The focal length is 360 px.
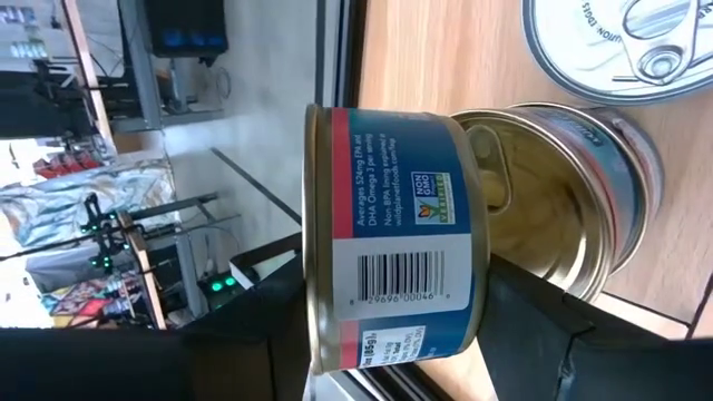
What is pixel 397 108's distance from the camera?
262 millimetres

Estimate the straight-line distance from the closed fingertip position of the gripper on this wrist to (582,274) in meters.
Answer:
0.059

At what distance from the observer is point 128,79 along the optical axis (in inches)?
95.25

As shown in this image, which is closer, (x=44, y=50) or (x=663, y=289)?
(x=663, y=289)

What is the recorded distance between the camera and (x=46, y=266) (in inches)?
126.65

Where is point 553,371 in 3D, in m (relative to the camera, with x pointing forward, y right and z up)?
(0.066, 0.036, -0.031)

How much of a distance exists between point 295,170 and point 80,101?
169.4 cm

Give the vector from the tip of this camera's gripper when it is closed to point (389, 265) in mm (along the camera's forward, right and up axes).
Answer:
(-29, -3, 5)

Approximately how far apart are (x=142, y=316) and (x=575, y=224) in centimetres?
357.1

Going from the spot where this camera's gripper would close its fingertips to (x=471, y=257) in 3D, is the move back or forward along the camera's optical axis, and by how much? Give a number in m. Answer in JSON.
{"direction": "back", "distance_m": 0.025}

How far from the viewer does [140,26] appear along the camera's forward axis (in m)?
2.132

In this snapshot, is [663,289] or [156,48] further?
[156,48]

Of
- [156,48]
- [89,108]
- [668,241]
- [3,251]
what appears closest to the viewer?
[668,241]

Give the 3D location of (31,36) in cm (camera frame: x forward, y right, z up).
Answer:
(230.6, -211.1, 107.9)

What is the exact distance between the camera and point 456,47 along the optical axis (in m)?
0.215

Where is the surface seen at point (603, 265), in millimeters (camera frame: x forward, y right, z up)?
(109, 74, -19)

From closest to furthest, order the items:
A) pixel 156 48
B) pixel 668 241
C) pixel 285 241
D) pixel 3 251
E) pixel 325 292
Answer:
pixel 325 292 < pixel 668 241 < pixel 285 241 < pixel 156 48 < pixel 3 251

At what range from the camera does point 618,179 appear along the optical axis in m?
0.119

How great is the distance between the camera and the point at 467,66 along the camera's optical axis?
0.698 feet

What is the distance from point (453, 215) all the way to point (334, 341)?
4.0cm

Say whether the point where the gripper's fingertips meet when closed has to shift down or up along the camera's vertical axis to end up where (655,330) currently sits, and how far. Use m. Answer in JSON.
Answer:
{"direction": "down", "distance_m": 0.043}

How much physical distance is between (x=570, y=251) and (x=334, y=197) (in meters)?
0.079

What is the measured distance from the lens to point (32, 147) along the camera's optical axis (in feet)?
11.792

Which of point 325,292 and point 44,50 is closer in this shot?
point 325,292

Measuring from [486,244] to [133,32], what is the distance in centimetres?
286.0

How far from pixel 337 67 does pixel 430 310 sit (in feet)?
0.971

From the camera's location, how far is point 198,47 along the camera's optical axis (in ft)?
7.502
